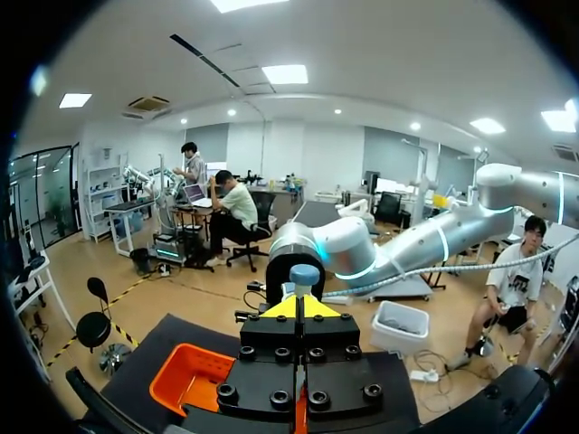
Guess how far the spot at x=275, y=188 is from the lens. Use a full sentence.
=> The z-distance from the camera to the spot at x=275, y=188 is 3692 millimeters.
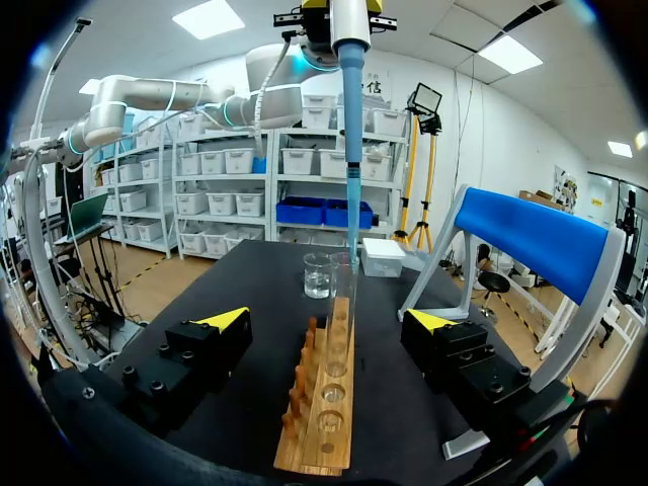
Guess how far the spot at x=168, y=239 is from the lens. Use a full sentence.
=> The z-distance from the camera to the spot at x=168, y=239 is 2102 millimeters.
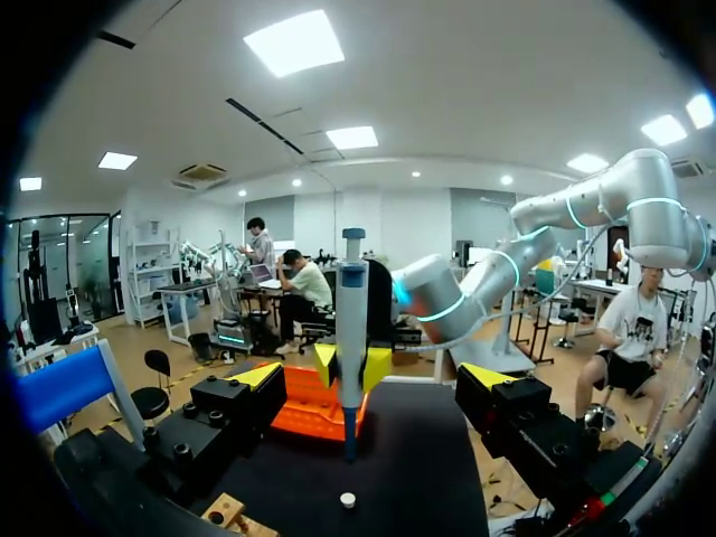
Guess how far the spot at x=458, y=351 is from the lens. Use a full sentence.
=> The z-distance from the camera to the spot at x=458, y=351 is 2226 millimeters.
